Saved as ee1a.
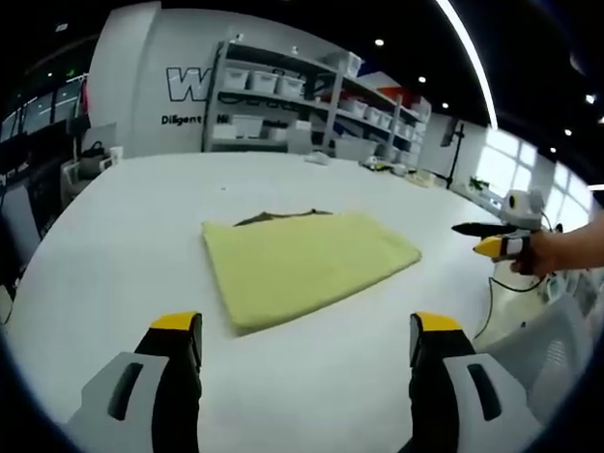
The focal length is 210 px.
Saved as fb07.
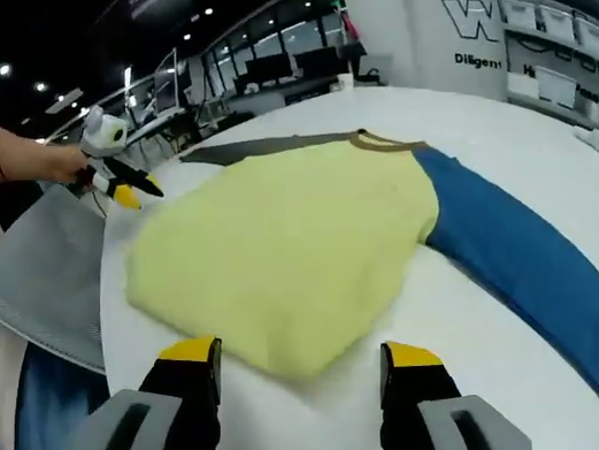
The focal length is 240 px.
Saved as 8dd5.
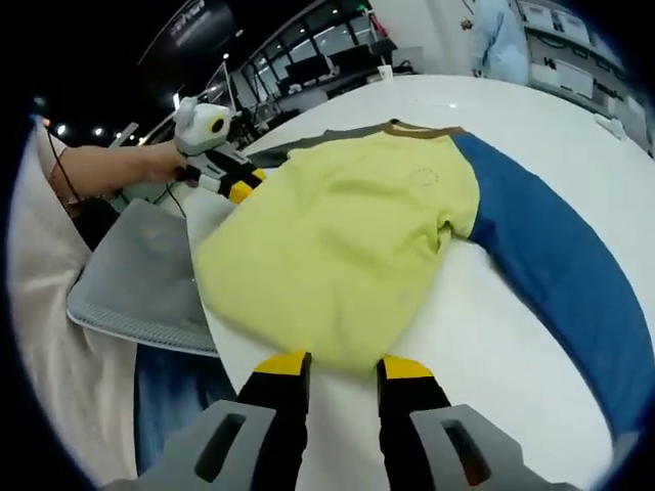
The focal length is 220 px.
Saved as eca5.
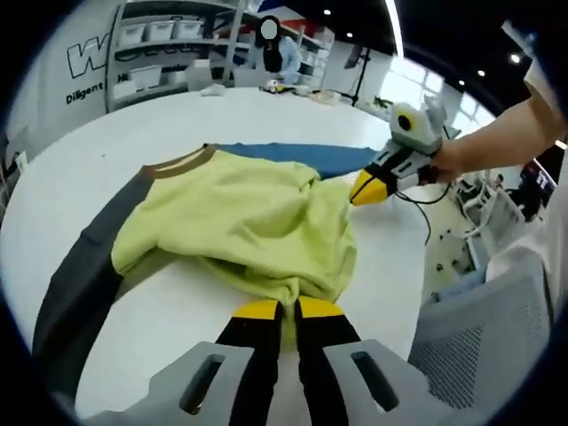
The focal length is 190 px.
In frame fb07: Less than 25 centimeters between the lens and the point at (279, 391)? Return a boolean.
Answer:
True
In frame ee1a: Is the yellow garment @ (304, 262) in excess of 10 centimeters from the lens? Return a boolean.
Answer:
True
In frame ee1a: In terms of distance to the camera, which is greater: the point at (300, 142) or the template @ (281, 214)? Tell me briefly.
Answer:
Probably the point at (300, 142).
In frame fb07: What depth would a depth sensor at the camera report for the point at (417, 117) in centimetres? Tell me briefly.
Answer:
The depth is 47.3 centimeters.
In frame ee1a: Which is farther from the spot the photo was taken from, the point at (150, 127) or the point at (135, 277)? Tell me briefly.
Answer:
My answer is the point at (150, 127).
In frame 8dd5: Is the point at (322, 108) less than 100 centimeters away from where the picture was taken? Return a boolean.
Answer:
True
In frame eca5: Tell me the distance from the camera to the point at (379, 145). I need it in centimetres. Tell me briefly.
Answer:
Around 61.2 centimeters.
